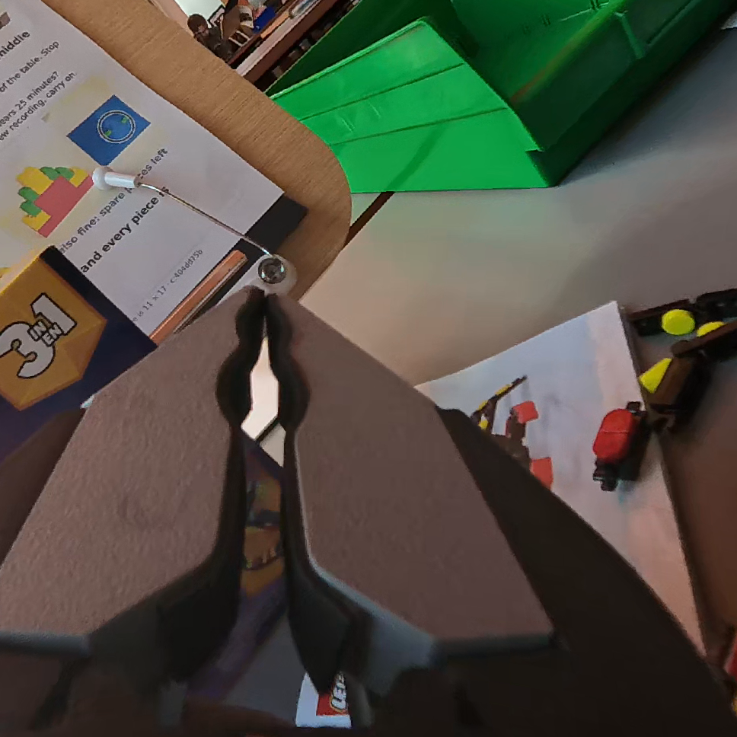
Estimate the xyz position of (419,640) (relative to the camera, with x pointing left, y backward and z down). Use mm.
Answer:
(-4, -67, 28)

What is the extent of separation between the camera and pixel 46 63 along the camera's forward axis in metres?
0.262

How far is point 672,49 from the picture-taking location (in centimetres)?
31.4

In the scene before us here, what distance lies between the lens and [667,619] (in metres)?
0.073

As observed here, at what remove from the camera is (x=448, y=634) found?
0.068m

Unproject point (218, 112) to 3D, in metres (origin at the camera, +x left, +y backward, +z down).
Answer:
(0.074, -0.282, -0.123)

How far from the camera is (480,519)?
81 mm

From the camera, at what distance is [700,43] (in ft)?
1.067

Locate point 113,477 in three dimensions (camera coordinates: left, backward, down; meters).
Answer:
(0.035, -0.079, 0.015)

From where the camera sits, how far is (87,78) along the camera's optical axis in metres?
0.266

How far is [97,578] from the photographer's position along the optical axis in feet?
0.217

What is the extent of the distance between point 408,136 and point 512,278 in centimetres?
12.9

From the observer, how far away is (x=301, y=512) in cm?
7.9
